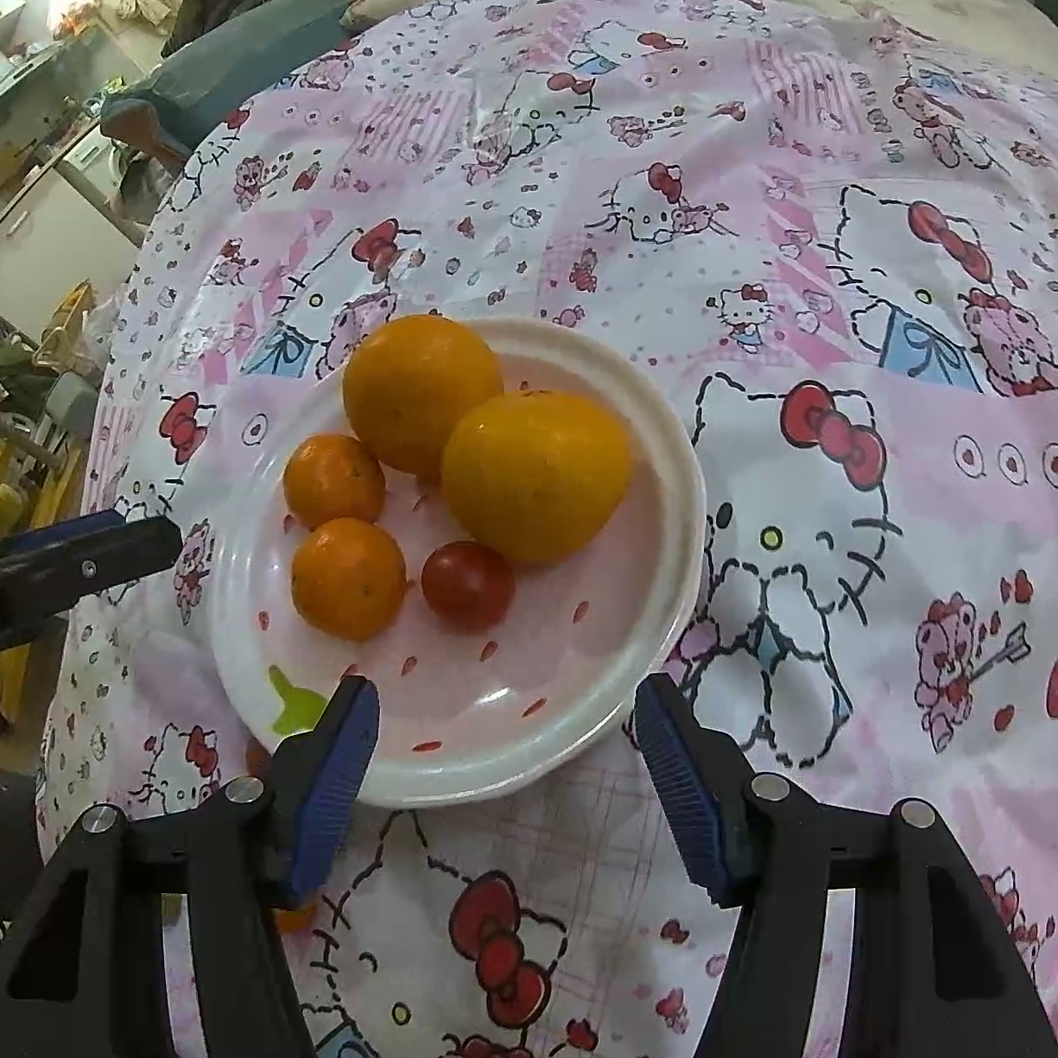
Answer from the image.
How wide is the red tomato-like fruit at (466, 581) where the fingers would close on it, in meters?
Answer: About 0.032m.
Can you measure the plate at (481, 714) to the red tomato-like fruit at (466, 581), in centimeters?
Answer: About 4.5cm.
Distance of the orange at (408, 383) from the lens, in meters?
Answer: About 0.183m.
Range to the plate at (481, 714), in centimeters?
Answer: About 17.4cm.
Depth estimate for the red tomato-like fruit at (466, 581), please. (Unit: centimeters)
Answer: About 17.5cm.
